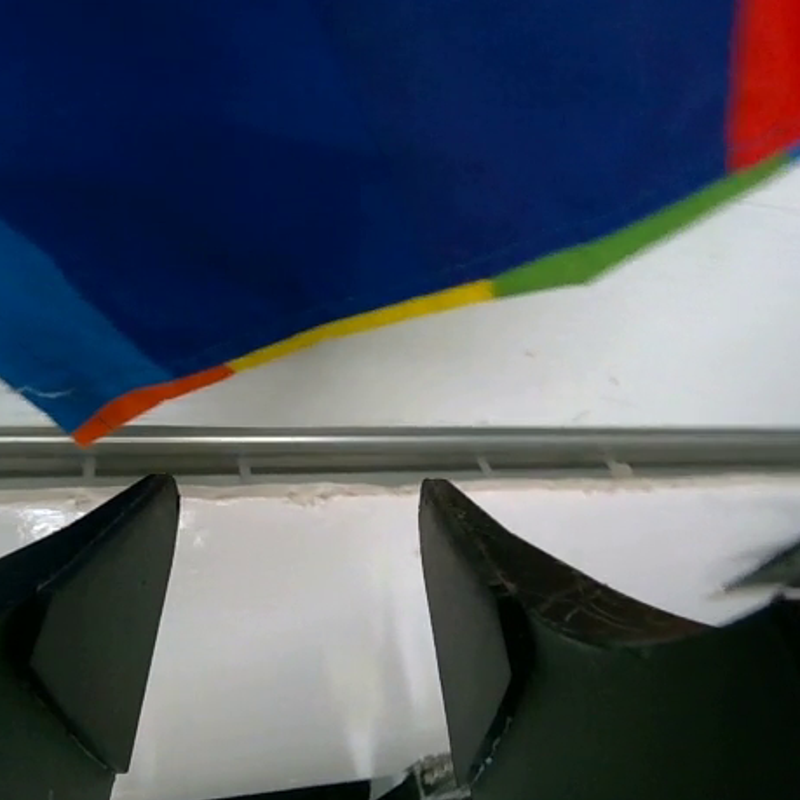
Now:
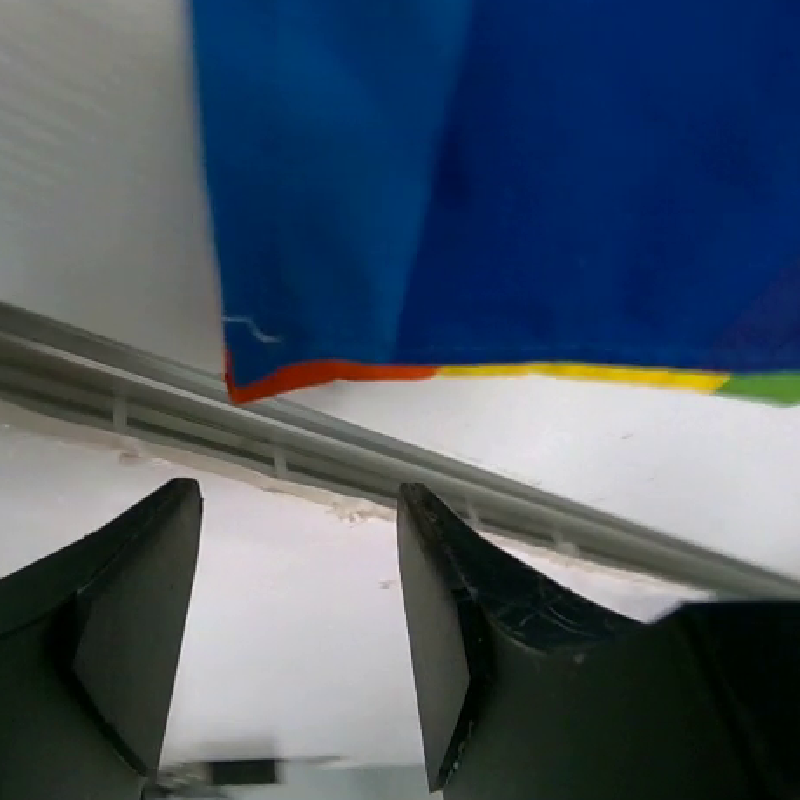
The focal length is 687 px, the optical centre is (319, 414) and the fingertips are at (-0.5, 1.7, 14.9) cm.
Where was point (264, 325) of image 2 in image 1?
[46, 387]
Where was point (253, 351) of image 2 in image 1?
[57, 405]
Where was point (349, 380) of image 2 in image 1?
[173, 398]
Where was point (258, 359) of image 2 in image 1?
[69, 409]
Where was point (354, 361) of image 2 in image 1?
[159, 384]
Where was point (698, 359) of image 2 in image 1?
[442, 280]
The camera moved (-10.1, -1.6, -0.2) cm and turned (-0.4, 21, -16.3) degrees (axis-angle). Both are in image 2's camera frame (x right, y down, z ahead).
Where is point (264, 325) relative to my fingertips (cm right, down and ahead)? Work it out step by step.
In image 1: (46, 387)
Lens distortion: small
Without the rotation = (46, 387) rotated by (0.4, -21, 16.3) degrees = (-283, 238)
Shift in x = -283 − 264 = -547 px
Pixels from centre = -283 − 319 = -602 px
Depth = (focal length × move right − pixels from centre × move ahead) ÷ shift = (687 × (-10.1) − (-602) × (-0.2)) ÷ (-547) = (-6938.7 − 120.4) ÷ (-547) = -7059.1 ÷ (-547) = 12.9 cm
Right of the camera = (x − centre x) × depth ÷ focal length = (264 − 319) × 12.9 ÷ 687 = -1.0 cm
Down from the camera = (y − centre y) × depth ÷ focal length = (325 − 414) × 12.9 ÷ 687 = -1.7 cm
From the fingertips = (right, down, depth) − fingertips = (-1.0, -1.7, 12.9) − (-0.5, 1.7, 14.9) = (-0.5, -3.4, -2.0) cm
If I closed now, would that point be between the fingertips? no
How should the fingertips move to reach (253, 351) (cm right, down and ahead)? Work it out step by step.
In image 1: (57, 405)
Lens distortion: small
Without the rotation = (57, 405) rotated by (0.4, -21, 16.3) degrees = (-274, 264)
Shift in x = -274 − 253 = -527 px
Pixels from centre = -274 − 319 = -593 px
Depth = (focal length × move right − pixels from centre × move ahead) ÷ shift = (687 × (-10.1) − (-593) × (-0.2)) ÷ (-527) = (-6938.7 − 118.6) ÷ (-527) = -7057.3 ÷ (-527) = 13.4 cm
Right of the camera = (x − centre x) × depth ÷ focal length = (253 − 319) × 13.4 ÷ 687 = -1.3 cm
Down from the camera = (y − centre y) × depth ÷ focal length = (351 − 414) × 13.4 ÷ 687 = -1.2 cm
From the fingertips = (right, down, depth) − fingertips = (-1.3, -1.2, 13.4) − (-0.5, 1.7, 14.9) = (-0.8, -2.9, -1.5) cm
If I closed now, would that point be between the fingertips? no
